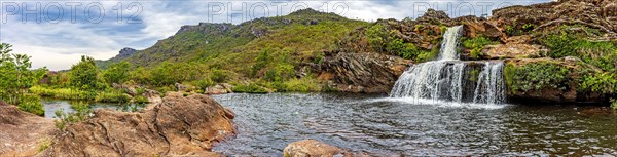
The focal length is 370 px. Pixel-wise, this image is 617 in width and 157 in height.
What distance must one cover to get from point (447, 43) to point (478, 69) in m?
13.6

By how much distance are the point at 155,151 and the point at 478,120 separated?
16660 mm

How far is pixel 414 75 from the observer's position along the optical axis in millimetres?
38406

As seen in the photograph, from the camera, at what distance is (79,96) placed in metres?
39.7

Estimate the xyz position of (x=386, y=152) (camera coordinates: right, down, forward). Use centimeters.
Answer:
(280, 267, 1337)

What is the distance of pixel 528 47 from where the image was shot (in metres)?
35.4

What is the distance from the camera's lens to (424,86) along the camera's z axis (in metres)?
36.0

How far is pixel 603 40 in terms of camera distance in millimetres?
32344

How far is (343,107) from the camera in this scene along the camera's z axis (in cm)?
2989

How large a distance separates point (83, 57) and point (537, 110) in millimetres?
47253

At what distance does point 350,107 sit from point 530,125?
13.6 m

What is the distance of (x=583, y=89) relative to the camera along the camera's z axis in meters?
26.7

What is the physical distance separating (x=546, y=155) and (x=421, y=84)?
2449cm

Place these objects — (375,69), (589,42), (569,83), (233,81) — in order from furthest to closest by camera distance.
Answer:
1. (233,81)
2. (375,69)
3. (589,42)
4. (569,83)

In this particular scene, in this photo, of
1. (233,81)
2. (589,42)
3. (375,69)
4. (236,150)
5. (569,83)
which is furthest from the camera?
(233,81)

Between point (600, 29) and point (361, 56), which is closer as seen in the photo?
point (600, 29)

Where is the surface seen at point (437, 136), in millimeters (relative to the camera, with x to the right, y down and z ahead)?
(5557, 2524, 15977)

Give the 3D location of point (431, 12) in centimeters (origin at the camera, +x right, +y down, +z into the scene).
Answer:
(1991, -1067, 6012)

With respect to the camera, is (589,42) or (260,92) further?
(260,92)

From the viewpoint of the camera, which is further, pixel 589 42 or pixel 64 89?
pixel 64 89

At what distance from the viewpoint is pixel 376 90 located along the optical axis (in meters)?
48.2

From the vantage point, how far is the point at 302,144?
1168 cm

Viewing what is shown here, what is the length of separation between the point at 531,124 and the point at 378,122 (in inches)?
297
